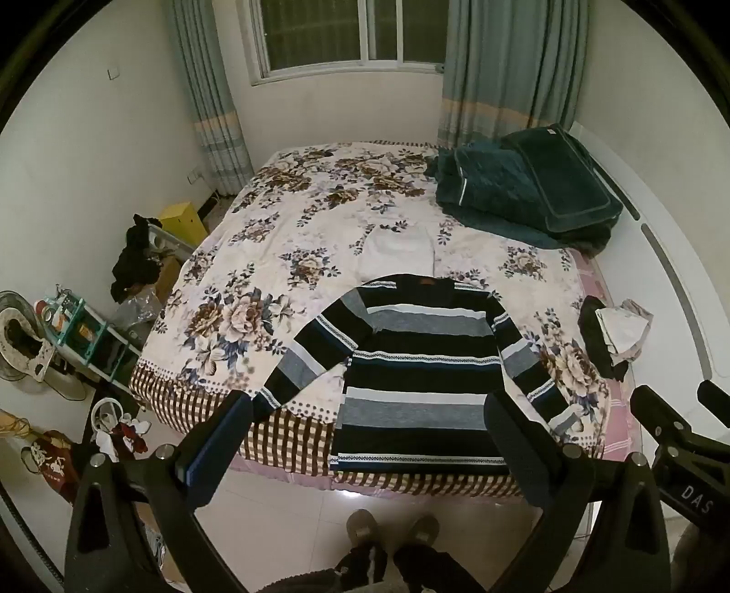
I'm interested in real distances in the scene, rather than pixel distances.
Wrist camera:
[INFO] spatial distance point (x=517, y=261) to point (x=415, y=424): 69.5 cm
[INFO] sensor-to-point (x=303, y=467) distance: 57.6 cm
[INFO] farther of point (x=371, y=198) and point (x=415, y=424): point (x=371, y=198)
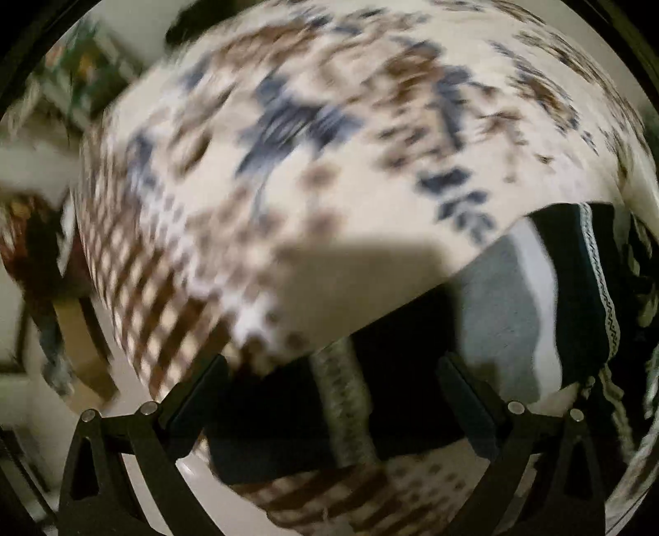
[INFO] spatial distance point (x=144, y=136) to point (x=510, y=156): 34.4 cm
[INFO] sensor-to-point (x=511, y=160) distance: 13.0 cm
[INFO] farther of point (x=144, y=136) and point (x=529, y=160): point (x=144, y=136)
